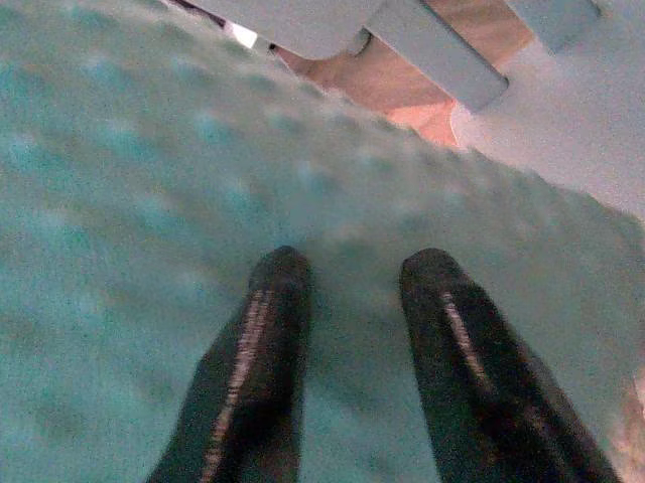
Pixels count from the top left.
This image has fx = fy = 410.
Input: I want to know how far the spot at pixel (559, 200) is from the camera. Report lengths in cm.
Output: 16.4 cm
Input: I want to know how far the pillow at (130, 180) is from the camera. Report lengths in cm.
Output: 9.8 cm
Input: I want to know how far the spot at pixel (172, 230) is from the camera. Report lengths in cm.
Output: 9.7 cm
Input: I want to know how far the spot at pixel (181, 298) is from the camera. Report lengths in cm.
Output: 9.2 cm
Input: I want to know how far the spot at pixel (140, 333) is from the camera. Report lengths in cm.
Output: 8.6 cm
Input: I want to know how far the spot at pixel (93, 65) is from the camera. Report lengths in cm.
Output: 10.9 cm
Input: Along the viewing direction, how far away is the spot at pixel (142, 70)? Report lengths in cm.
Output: 11.4 cm
